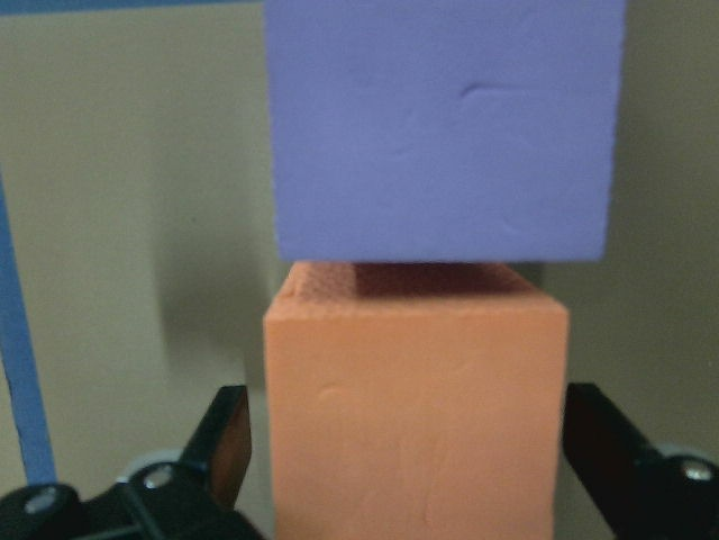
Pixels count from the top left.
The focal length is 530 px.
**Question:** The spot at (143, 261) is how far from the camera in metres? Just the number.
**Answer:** 0.156

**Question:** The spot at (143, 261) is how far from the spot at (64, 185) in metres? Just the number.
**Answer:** 0.031

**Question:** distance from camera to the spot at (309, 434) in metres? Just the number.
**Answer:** 0.103

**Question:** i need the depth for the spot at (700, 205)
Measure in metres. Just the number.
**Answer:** 0.157

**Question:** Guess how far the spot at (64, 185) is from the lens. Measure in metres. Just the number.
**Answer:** 0.151

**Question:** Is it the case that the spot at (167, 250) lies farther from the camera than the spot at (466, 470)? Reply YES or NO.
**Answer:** YES

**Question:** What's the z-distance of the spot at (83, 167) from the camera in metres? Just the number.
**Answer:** 0.150

